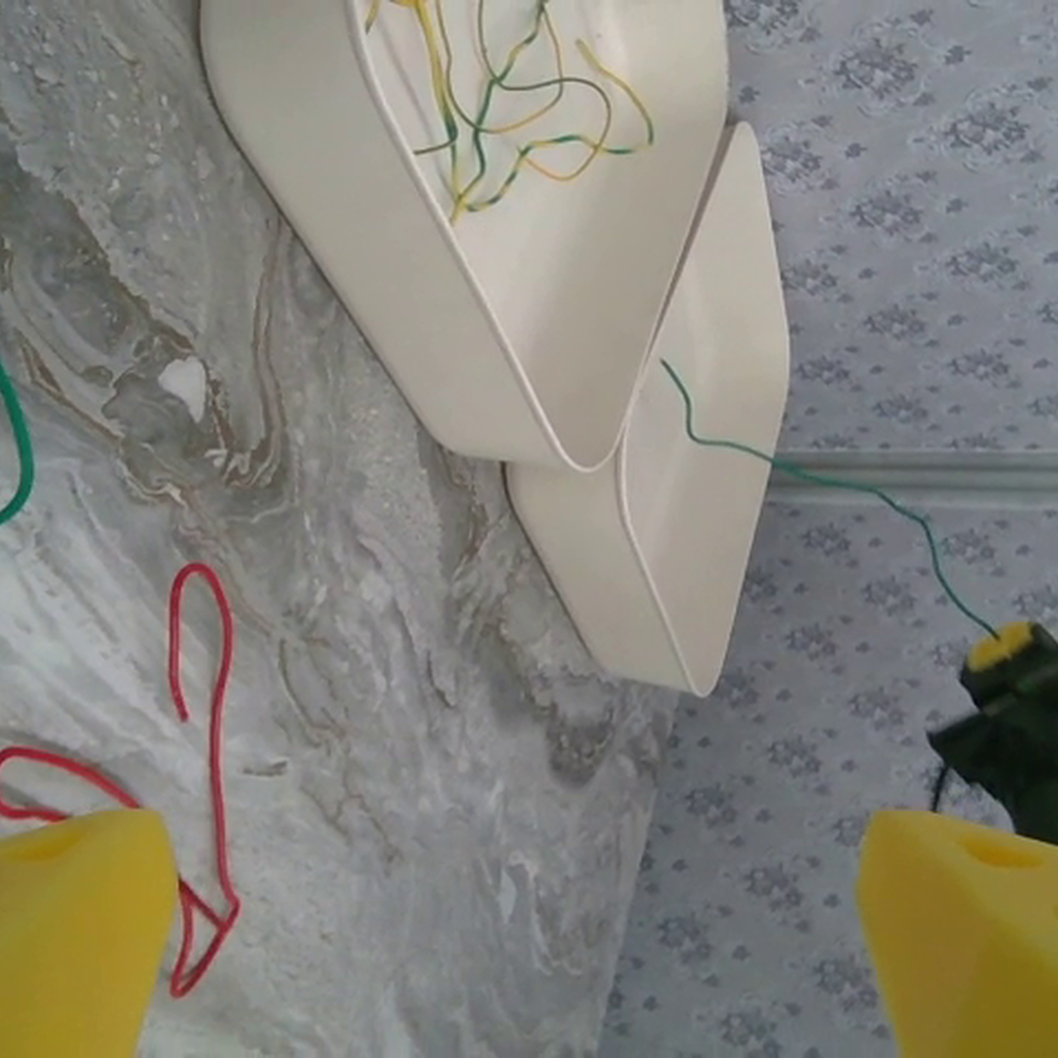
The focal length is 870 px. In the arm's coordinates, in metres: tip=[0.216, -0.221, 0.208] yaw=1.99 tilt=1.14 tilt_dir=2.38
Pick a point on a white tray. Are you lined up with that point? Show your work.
White tray: pixel (560, 347)
Spot straight below the gripper: left of the image
Gap right in the image ≈ 0.359 m
Gap up in the image ≈ 0.097 m
Image right, in the arm's axes = (cos(yaw), sin(yaw)) = (cos(1.99), sin(1.99)) = (-0.407, 0.913)
Image up, in the arm's axes = (-sin(yaw), cos(yaw)) = (-0.913, -0.407)
Move = gap right × image right + gap up × image up = 0.359 × (-0.407, 0.913) + 0.097 × (-0.913, -0.407) = (-0.235, 0.288) m
Target = tip + move = (0.216, -0.221) + (-0.235, 0.288) = (-0.019, 0.067) m
Distance to move = √((-0.235)² + 0.288²) = 0.372 m
Lined up (within 0.02 m)? 0.372 ≥ 0.02, so no
